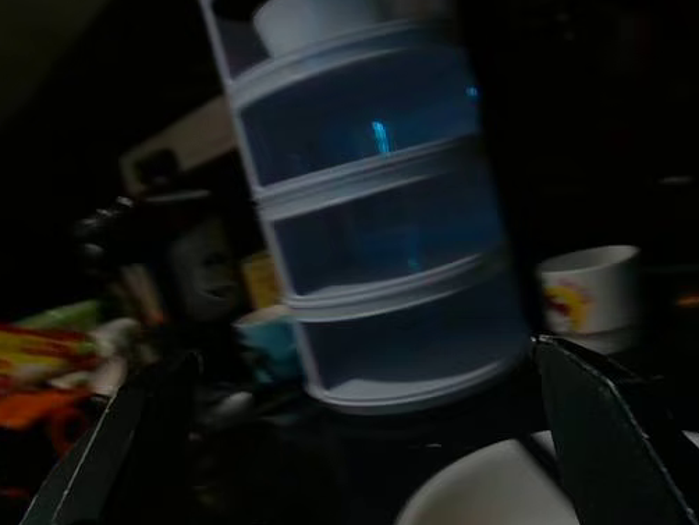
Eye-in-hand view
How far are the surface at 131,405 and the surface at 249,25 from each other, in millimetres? 527 millimetres
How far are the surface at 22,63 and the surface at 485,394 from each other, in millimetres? 887 millimetres
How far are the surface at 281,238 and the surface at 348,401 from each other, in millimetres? 168 millimetres
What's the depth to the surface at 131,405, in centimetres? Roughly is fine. 8 centimetres
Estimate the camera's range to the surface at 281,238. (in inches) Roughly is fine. 21 inches
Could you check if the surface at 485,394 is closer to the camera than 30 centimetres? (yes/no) No
